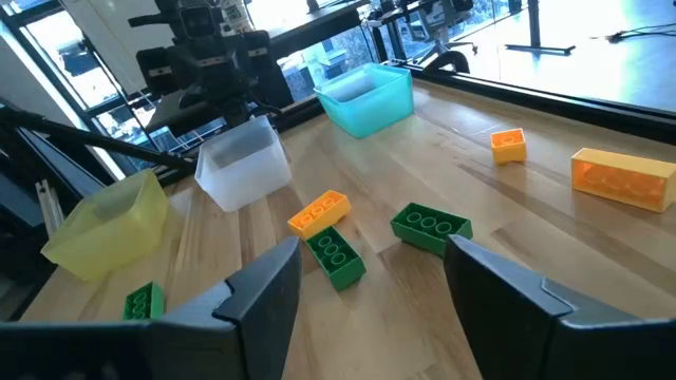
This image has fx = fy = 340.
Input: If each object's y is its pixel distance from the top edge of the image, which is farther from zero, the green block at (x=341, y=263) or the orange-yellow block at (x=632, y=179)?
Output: The green block.
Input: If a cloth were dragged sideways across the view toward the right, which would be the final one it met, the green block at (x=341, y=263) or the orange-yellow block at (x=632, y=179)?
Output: The orange-yellow block.
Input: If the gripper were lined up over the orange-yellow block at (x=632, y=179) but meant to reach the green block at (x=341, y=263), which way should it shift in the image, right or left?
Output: Left.
